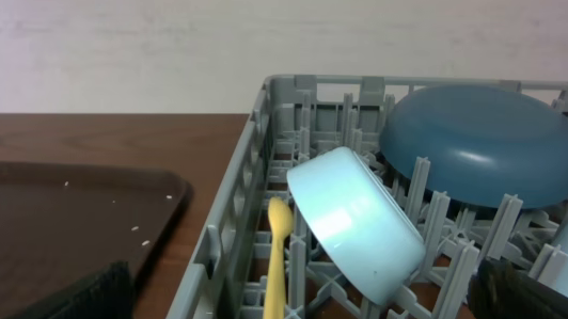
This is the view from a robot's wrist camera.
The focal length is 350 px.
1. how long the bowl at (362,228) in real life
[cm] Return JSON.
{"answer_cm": 10.0}
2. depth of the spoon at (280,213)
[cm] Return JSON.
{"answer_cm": 32.5}
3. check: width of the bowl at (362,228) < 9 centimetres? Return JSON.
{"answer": true}
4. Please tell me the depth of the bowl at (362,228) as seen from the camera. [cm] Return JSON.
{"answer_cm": 20.7}
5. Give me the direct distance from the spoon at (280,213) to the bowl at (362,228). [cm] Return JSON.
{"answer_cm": 13.0}
